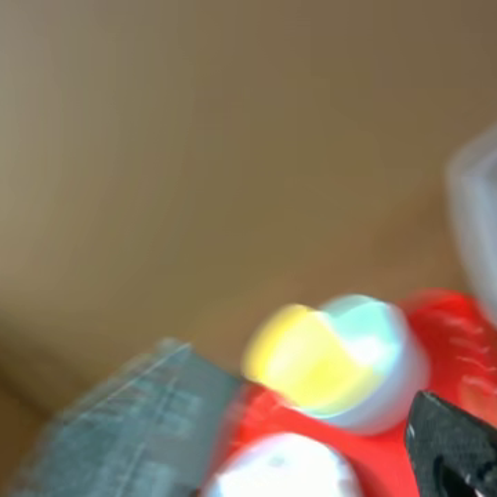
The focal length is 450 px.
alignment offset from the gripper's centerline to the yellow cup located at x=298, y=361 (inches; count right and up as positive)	3.3, -6.2
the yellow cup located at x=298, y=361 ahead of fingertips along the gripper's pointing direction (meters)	0.214
